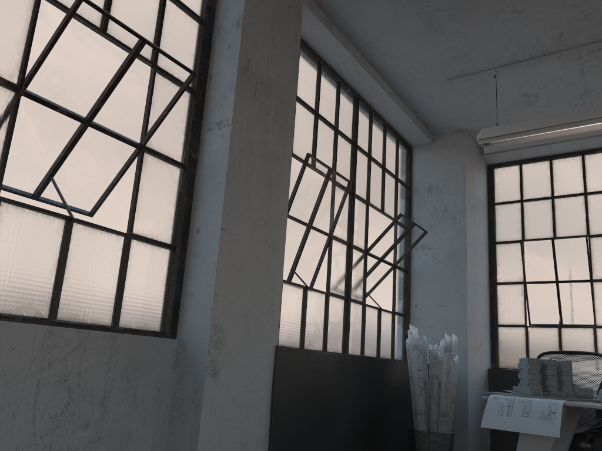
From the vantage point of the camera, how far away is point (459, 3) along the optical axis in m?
3.54

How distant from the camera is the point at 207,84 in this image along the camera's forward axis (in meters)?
2.97

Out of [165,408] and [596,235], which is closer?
[165,408]

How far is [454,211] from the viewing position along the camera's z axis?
5183 millimetres

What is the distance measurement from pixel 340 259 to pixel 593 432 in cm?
253

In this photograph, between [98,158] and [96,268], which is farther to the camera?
[98,158]

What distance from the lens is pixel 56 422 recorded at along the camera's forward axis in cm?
203

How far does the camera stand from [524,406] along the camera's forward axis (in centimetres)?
300

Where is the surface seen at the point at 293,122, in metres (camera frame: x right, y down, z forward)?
(-0.05, -0.74, 3.29)

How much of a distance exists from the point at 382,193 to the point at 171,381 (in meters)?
3.01

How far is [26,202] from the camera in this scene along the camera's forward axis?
1312 cm

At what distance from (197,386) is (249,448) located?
1.60ft

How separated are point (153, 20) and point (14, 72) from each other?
2.88 feet

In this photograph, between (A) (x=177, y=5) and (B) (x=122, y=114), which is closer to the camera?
(B) (x=122, y=114)

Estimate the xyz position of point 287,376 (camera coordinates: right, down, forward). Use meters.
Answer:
(-0.08, 0.78, 3.00)

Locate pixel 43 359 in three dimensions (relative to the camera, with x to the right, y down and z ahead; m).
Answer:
(-0.99, 0.46, 2.01)

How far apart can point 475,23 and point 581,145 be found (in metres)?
2.34

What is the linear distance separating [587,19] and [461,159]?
6.04 feet

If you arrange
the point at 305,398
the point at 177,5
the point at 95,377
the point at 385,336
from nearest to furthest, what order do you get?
the point at 95,377
the point at 177,5
the point at 305,398
the point at 385,336

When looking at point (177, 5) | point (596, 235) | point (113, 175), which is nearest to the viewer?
point (113, 175)

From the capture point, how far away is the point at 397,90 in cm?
468

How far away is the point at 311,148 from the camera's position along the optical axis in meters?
3.94

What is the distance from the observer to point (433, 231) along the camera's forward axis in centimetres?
525
